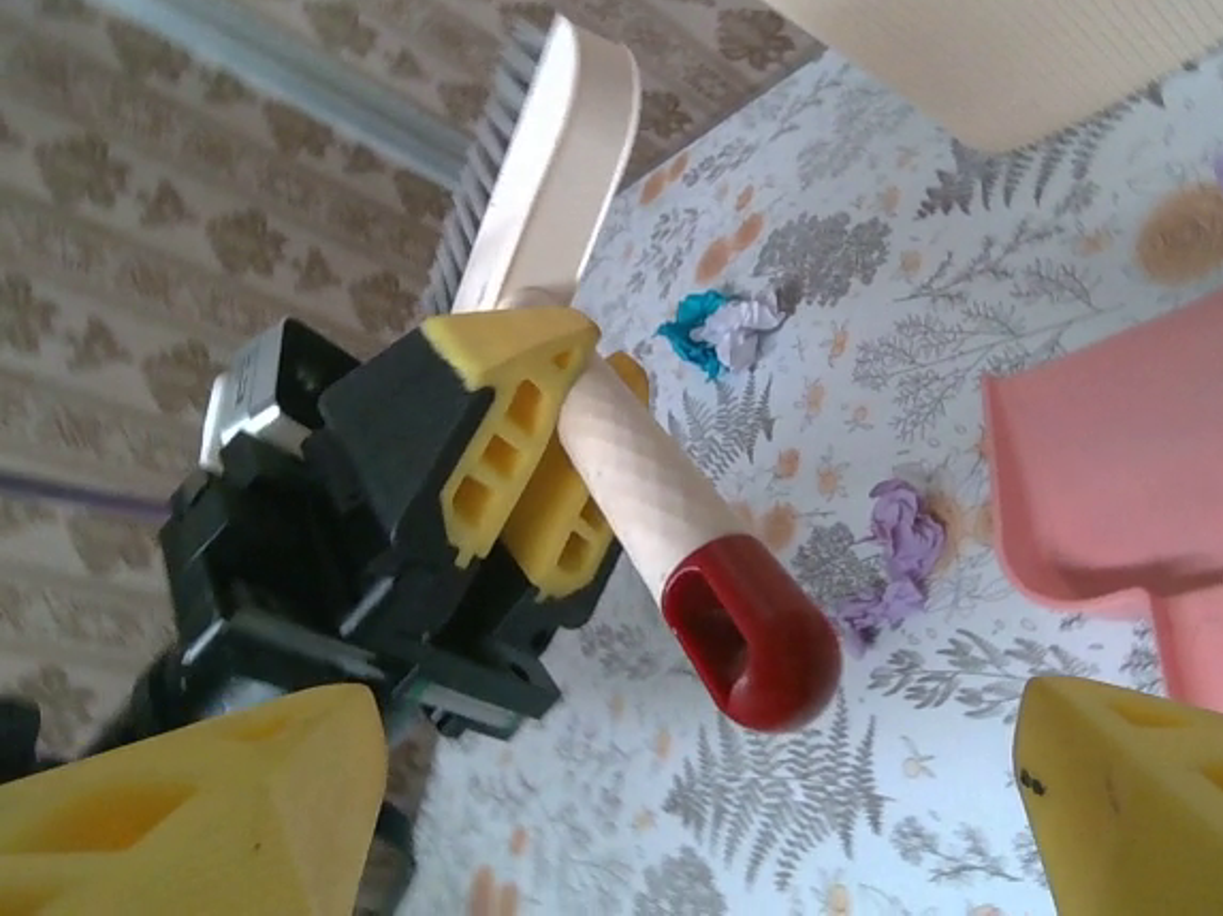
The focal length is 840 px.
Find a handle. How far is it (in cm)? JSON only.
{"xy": [748, 639], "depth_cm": 13.8}
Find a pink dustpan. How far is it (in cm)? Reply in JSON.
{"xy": [1196, 468], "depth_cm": 31.0}
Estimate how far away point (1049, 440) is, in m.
0.363
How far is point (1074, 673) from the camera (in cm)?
32.0
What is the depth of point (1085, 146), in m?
0.408
